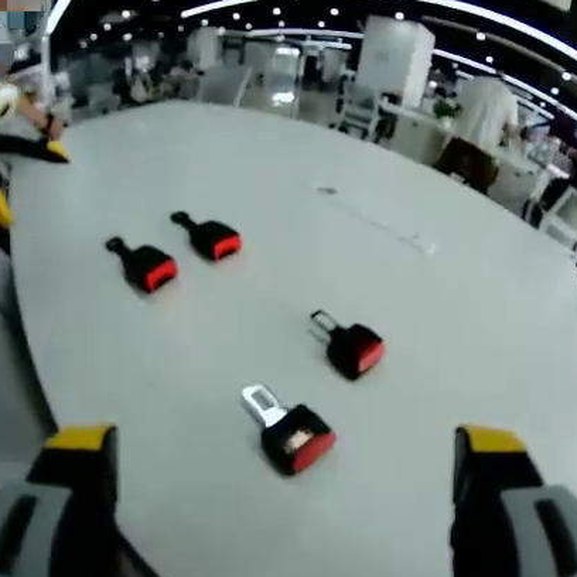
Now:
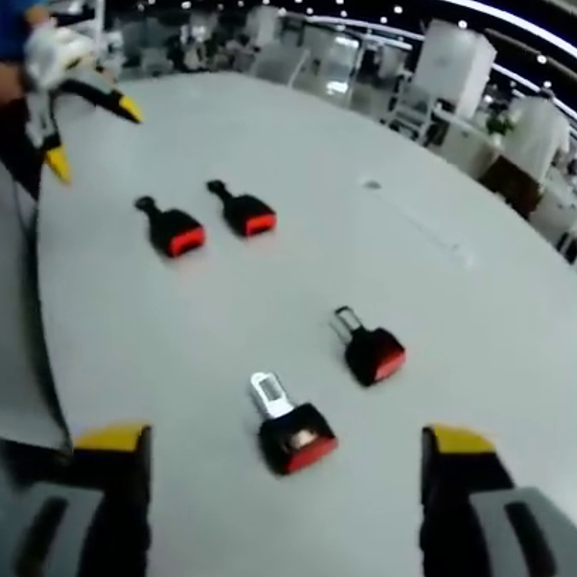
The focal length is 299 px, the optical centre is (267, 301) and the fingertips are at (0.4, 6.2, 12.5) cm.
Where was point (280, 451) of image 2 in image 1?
[284, 454]
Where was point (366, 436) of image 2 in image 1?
[361, 426]
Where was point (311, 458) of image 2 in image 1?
[313, 456]
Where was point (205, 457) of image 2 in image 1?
[213, 472]
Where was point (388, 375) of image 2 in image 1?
[371, 366]
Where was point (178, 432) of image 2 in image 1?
[177, 448]
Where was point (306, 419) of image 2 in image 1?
[301, 420]
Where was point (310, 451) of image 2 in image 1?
[310, 449]
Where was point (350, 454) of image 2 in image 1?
[348, 446]
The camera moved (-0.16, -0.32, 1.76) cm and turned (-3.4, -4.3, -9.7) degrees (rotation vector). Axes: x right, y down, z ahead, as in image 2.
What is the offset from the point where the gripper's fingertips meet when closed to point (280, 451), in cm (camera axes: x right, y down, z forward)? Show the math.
Same point in image 1: (284, 454)
Lens distortion: significant, but it mostly cancels in the depth
With the camera's turn undone = (284, 454) rotated by (3.4, 4.3, 9.7) degrees = (282, 435)
Disparity in y = 435 - 451 = -16 px
Pixels from centre = 435 - 301 = 134 px
Depth = (focal length * move down - pixels from centre * move ahead) / disparity = (299 * (-0.32) - 134 * 1.76) / (-16) = (-95.68 - 235.84) / (-16) = -331.52 / (-16) = 20.7 cm
Right of the camera ≈ 1.0 cm
Down from the camera ≈ 11.4 cm
Offset = (right, down, depth) - fingertips = (1.0, 11.4, 20.7) - (0.4, 6.2, 12.5) = (0.6, 5.2, 8.2) cm
Is that point where the fingertips would close? no
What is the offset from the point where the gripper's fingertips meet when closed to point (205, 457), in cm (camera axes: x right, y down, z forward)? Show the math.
Same point in image 1: (213, 472)
Lens distortion: too large to triangulate
Depth ≈ 21.3 cm
Right of the camera ≈ -5.0 cm
Down from the camera ≈ 12.5 cm
Offset = (right, down, depth) - fingertips = (-5.0, 12.5, 21.3) - (0.4, 6.2, 12.5) = (-5.4, 6.3, 8.8) cm
Is that point where the fingertips would close? no
